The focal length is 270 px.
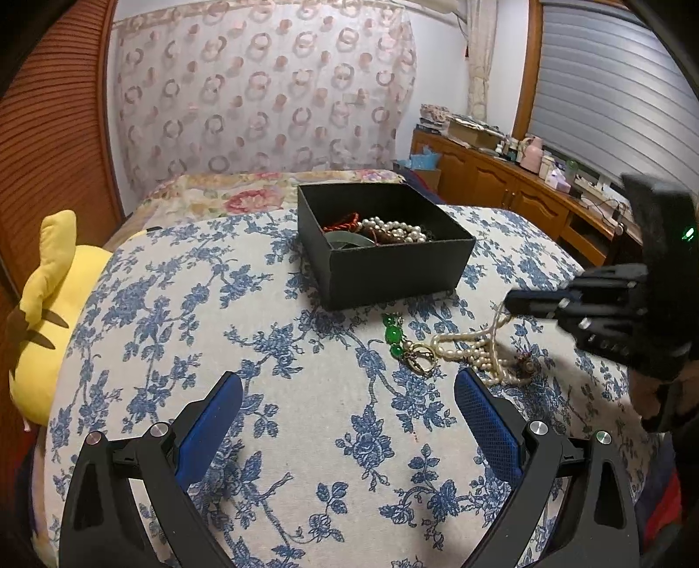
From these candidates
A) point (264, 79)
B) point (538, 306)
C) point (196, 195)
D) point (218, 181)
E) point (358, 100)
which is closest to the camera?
point (538, 306)

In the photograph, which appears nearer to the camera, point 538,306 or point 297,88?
point 538,306

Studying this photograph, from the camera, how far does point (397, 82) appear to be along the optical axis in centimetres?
159.0

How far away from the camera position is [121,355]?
0.150 m

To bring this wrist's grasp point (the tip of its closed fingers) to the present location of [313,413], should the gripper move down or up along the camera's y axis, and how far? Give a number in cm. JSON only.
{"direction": "down", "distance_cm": 3.3}

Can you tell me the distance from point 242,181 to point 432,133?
1.552 m

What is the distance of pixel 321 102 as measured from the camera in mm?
1608

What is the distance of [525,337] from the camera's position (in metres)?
0.204

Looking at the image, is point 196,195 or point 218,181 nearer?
point 196,195

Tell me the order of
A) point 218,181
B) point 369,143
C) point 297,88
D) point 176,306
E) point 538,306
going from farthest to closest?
point 369,143 > point 297,88 > point 218,181 > point 176,306 > point 538,306

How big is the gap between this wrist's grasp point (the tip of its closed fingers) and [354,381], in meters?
0.040

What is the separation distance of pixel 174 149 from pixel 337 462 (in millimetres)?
2172

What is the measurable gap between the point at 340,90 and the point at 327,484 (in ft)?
7.195

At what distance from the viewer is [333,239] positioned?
245mm

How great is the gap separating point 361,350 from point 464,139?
6.261ft

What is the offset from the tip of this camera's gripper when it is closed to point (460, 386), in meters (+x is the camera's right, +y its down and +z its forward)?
(0.048, 0.003, -0.026)

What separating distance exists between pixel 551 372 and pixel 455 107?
8.211 ft

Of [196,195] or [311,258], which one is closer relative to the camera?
[311,258]

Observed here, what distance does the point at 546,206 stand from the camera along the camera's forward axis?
1.054 m

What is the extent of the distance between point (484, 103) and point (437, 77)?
0.475 m

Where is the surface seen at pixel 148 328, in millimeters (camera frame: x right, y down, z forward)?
(-162, 25, 172)

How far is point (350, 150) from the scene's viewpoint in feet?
6.339

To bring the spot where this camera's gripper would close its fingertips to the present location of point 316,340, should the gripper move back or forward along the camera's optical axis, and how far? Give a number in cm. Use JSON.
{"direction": "forward", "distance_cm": 5.6}

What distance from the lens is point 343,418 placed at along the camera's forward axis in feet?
0.479

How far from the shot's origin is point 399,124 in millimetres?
1894

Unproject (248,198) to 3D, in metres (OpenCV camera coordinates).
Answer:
(-0.429, -0.420, 1.032)

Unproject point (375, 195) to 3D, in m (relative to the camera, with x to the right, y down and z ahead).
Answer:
(0.029, -0.114, 0.284)
